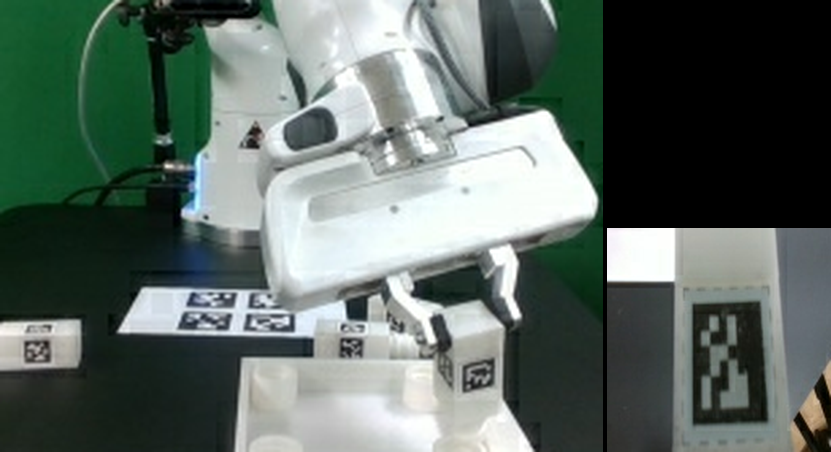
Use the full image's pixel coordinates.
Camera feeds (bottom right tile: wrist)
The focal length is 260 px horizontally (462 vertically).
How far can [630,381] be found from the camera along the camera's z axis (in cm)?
24.1

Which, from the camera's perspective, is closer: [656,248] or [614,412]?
[656,248]

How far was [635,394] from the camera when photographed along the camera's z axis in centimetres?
25.3

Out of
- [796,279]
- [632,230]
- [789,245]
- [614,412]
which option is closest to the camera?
[632,230]

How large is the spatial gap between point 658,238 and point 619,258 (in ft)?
0.070

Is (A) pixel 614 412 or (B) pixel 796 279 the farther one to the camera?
(A) pixel 614 412

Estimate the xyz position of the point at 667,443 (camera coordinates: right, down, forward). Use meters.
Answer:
(-0.065, 0.074, 0.325)

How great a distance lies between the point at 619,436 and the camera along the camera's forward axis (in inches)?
11.33

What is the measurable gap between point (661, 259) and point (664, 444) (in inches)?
8.39

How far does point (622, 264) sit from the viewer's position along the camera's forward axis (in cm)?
13.8

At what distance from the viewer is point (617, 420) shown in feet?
0.886

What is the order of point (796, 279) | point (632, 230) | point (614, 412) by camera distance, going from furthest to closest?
point (614, 412) > point (796, 279) > point (632, 230)

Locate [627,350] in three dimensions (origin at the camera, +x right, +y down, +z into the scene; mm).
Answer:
(-79, 5, 219)

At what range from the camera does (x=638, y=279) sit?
0.145 m

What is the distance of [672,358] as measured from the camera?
24.0 cm

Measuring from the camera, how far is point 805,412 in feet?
6.408

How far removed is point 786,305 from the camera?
241 millimetres

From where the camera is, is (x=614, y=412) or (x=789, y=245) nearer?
(x=789, y=245)

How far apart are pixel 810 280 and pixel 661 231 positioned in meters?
0.146

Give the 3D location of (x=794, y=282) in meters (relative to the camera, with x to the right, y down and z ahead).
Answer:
(0.066, -0.028, 0.226)

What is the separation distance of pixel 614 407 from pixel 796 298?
188 millimetres

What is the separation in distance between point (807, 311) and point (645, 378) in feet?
0.531
